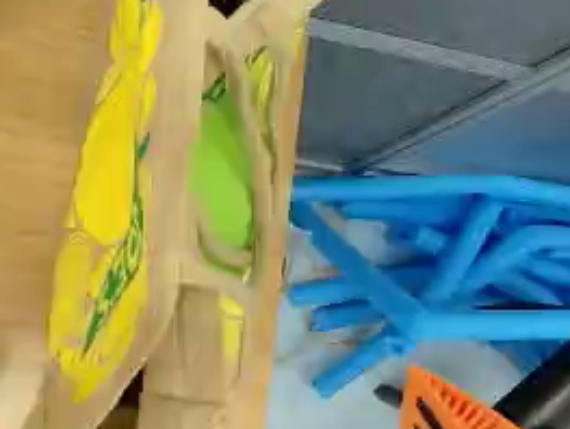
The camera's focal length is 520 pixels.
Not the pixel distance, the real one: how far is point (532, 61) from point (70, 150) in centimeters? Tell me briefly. The segment joining point (532, 61) and point (70, 150) has a length of 64.6 cm.
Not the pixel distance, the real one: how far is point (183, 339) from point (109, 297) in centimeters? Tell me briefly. The segment joining point (183, 339) and point (109, 297) has a length of 11.1 cm.
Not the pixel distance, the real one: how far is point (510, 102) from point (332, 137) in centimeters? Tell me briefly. The segment joining point (510, 102) and point (332, 137) has a length of 37.9 cm.
